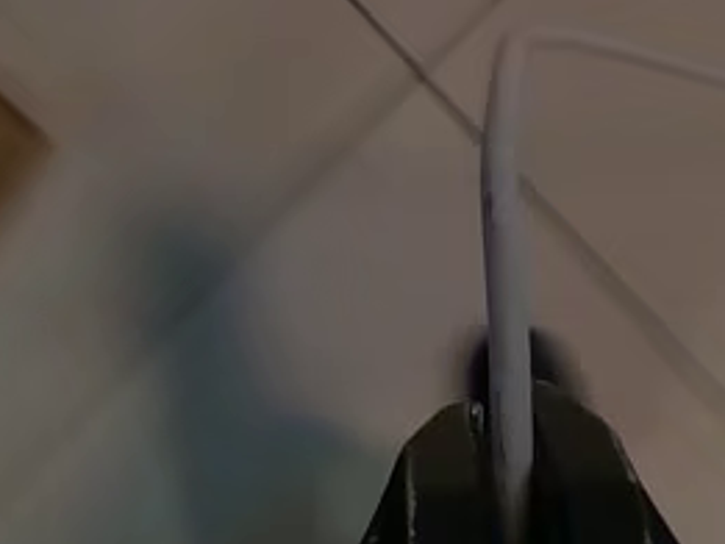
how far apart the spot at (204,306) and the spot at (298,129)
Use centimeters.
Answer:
12 centimeters.
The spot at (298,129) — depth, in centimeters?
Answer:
68 centimeters.
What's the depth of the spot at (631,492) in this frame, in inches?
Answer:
3 inches.
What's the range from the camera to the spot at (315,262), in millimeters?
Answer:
675 millimeters.
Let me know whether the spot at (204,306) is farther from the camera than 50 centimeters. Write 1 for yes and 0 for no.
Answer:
1
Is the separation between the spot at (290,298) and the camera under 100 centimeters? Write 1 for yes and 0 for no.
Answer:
1
